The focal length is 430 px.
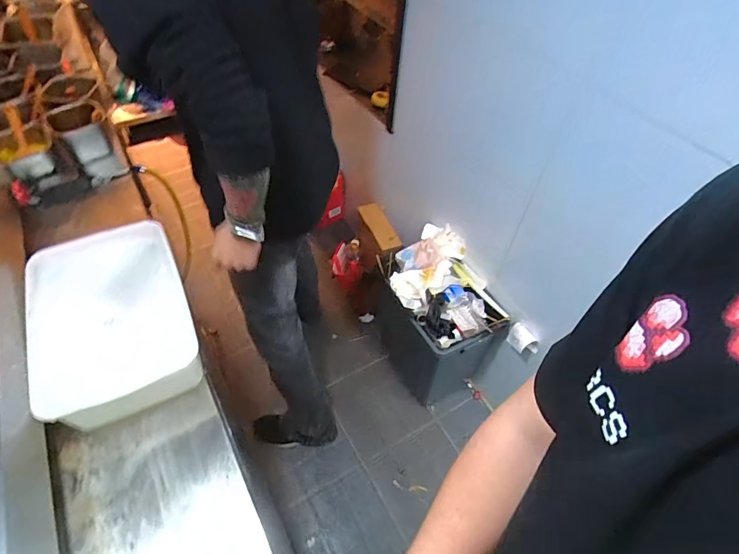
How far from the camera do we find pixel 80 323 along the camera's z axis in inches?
28.36

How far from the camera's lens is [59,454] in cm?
66.0

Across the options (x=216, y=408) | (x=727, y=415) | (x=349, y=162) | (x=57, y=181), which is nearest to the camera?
(x=727, y=415)

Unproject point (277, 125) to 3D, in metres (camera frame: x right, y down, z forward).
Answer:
(-0.232, -0.383, 1.090)

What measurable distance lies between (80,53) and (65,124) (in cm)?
56.5

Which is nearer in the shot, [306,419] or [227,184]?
[227,184]

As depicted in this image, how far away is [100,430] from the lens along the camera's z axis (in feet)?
2.292

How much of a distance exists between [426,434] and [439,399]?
0.428ft

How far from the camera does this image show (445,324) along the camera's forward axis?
1225mm

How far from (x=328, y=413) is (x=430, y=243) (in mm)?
656

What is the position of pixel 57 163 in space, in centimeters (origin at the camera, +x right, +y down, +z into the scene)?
(-79.3, -28.9, 109.8)

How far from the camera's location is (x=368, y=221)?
152.9cm

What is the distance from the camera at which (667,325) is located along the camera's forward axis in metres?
0.265

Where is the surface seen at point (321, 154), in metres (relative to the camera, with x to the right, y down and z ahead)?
(-0.133, -0.343, 1.209)

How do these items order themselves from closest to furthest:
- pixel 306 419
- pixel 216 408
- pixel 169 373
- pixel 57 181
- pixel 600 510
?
pixel 600 510 < pixel 169 373 < pixel 216 408 < pixel 57 181 < pixel 306 419

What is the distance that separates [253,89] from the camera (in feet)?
1.864

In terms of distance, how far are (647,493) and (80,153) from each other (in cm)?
132.3

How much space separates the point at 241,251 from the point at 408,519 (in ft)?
3.261

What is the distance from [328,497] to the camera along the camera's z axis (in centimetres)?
133.7

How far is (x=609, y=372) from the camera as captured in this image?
305mm

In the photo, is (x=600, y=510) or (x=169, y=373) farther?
(x=169, y=373)

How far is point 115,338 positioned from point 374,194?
1320 millimetres

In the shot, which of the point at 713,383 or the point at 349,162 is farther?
the point at 349,162
